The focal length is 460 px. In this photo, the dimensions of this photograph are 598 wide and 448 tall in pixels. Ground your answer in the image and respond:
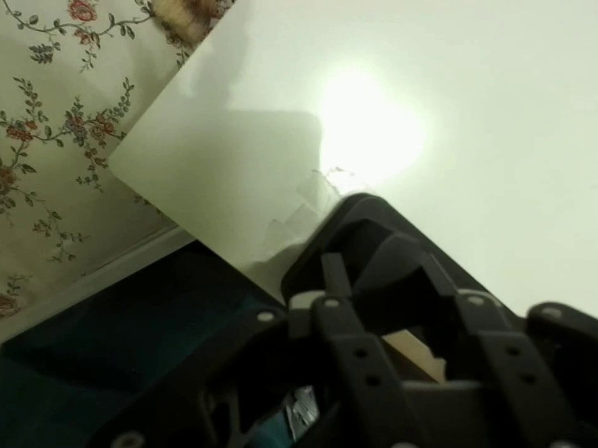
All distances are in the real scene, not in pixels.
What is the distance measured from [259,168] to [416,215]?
72 millimetres

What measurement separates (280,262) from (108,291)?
197 mm

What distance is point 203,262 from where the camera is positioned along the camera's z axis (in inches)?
15.79

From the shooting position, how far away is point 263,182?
0.620 feet

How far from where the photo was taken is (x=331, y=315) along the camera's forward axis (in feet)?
0.40

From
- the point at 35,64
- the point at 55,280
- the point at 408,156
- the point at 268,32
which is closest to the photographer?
the point at 268,32

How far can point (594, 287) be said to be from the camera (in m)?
0.23

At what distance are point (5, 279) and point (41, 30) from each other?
26.9cm

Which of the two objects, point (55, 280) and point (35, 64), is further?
point (55, 280)

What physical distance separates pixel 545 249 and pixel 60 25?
1.521ft

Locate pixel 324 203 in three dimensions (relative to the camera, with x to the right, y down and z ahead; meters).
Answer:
(0.011, -0.009, 0.195)

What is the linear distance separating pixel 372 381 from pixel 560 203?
16.6 cm

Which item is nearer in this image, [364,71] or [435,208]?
[364,71]

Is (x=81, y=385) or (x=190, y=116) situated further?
(x=81, y=385)

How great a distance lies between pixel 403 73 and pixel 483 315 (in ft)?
0.34

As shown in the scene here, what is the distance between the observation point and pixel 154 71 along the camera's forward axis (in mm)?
461

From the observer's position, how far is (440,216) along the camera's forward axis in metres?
0.20

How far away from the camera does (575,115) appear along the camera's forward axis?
196 mm

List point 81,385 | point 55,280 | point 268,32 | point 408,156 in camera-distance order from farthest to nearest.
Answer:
point 55,280 → point 81,385 → point 408,156 → point 268,32

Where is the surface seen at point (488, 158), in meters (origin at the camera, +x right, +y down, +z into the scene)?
(0.082, -0.028, 0.197)

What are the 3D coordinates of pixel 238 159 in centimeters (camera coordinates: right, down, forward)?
(-2.4, -2.6, 18.4)

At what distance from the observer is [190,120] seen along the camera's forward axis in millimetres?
176

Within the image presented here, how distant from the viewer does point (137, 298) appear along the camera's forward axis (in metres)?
0.34
